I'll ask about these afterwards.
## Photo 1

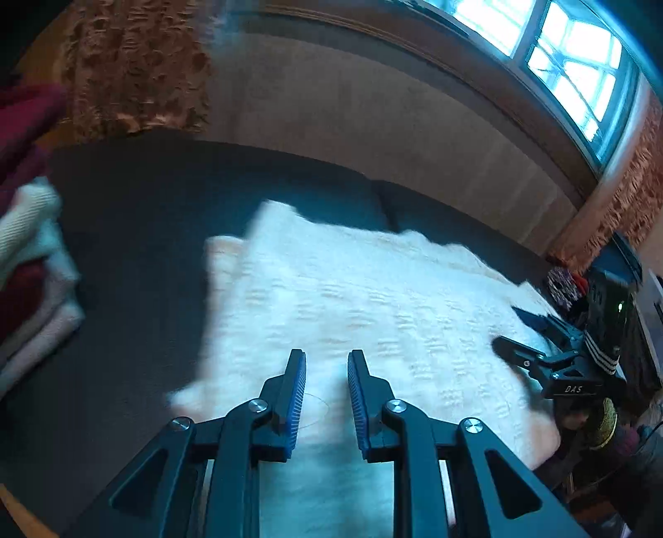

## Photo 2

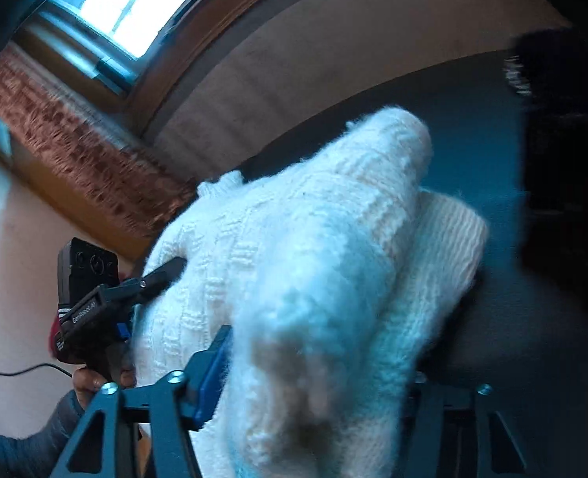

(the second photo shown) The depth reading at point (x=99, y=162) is 67.6 centimetres.
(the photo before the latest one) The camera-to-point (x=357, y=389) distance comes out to 8.8 centimetres.
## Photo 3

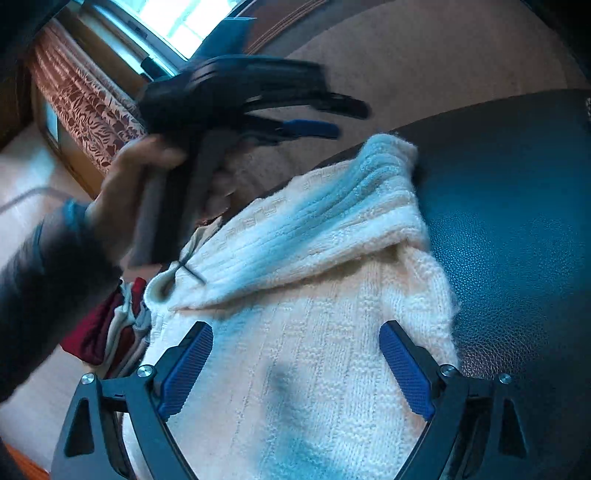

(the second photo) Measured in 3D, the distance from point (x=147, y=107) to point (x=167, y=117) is 9.8 centimetres.
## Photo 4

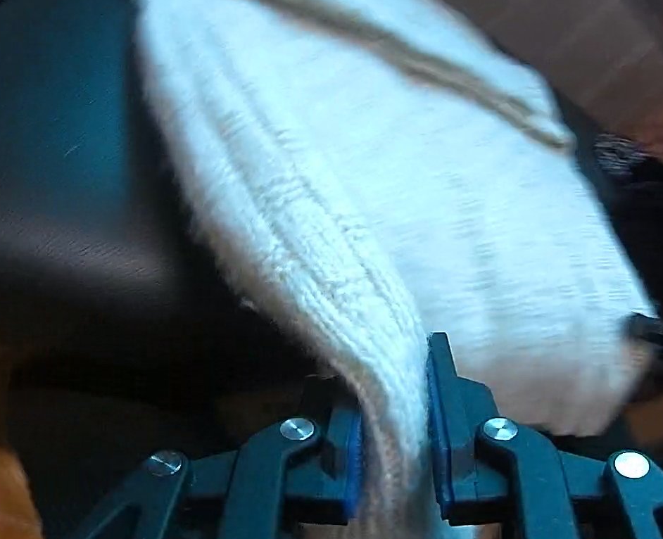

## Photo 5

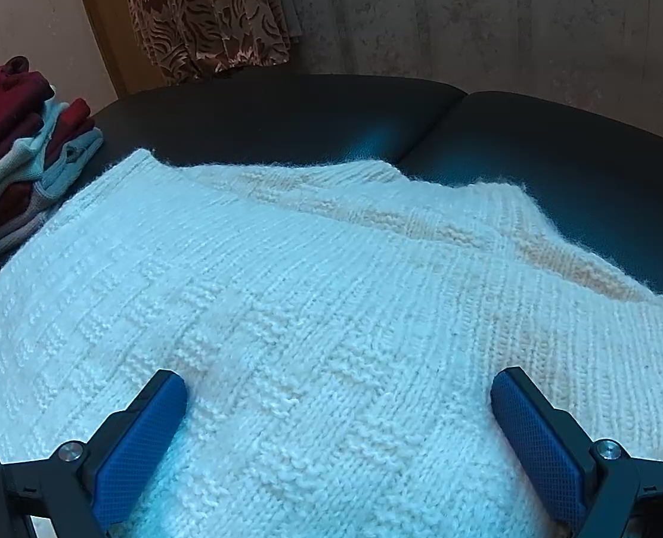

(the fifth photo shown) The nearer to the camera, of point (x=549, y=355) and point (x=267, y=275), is point (x=549, y=355).
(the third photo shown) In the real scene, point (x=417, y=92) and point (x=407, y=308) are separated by 49.8 centimetres, point to point.
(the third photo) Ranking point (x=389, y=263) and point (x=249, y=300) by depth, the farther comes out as point (x=249, y=300).
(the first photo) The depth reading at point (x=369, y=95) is 48.7 centimetres.
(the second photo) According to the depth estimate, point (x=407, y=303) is 8.4 centimetres from the camera.
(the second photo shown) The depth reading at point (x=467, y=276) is 8.9 centimetres.
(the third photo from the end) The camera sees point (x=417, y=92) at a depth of 34.7 centimetres.
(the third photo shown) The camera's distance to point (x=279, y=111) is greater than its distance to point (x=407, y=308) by 39.3 centimetres.
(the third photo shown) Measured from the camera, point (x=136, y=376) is 5.7 centimetres away.
